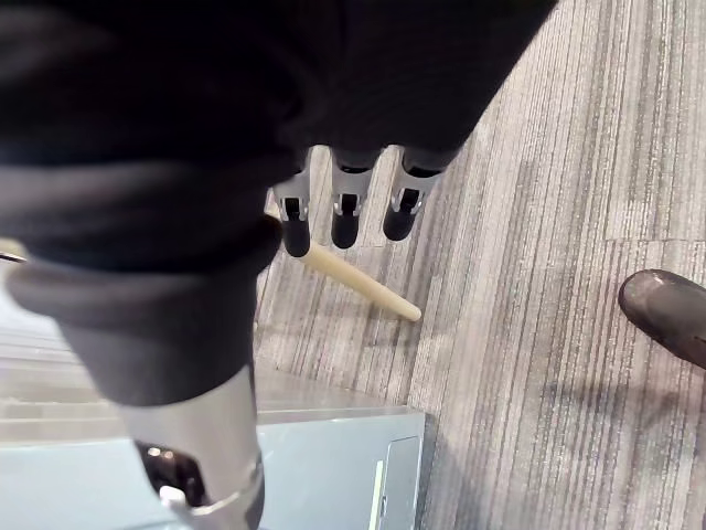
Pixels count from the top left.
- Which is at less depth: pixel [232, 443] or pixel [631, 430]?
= pixel [232, 443]
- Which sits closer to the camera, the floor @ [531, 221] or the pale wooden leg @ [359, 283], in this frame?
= pale wooden leg
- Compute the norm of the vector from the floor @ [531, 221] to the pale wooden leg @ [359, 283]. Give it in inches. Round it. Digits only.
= 11
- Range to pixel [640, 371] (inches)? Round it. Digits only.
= 15
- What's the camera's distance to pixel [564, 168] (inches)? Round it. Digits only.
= 19
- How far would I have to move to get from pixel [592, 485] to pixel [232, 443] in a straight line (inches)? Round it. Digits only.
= 19
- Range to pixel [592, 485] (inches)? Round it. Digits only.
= 15
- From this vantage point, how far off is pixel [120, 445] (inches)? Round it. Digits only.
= 7
